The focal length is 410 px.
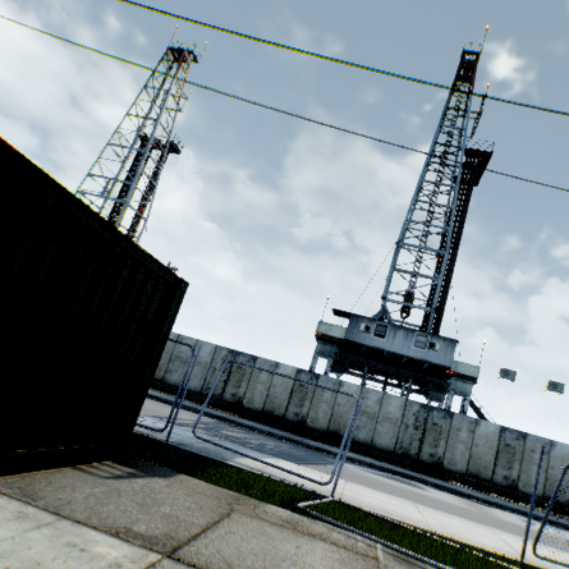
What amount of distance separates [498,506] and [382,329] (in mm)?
12228

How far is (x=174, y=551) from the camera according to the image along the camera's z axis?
12.0 feet

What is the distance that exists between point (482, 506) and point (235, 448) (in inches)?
423

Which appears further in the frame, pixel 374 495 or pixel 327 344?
pixel 327 344

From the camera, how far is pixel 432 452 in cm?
1951

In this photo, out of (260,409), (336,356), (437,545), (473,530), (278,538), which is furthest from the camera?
(336,356)

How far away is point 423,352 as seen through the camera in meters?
24.7

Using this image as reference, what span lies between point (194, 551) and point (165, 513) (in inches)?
37.9

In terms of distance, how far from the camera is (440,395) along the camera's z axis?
33316 mm

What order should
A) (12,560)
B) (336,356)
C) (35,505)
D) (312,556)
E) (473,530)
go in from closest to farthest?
1. (12,560)
2. (35,505)
3. (312,556)
4. (473,530)
5. (336,356)

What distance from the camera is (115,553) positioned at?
3.38 metres

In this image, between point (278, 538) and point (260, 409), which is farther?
point (260, 409)

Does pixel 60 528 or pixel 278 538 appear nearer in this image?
pixel 60 528

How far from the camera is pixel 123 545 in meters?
3.55

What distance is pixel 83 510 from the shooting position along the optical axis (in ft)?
13.4

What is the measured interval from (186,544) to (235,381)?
19.2 m

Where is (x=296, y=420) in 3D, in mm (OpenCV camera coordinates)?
(704, 7520, 21412)

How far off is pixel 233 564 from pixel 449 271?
33190 mm

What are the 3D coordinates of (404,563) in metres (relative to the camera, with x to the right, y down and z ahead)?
(1.60, 3.75, 4.97)

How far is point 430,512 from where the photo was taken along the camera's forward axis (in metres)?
9.22

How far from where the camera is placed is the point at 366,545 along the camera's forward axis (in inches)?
209

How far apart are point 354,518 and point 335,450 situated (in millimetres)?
12371

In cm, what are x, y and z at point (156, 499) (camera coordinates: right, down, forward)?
(-155, 271, 500)
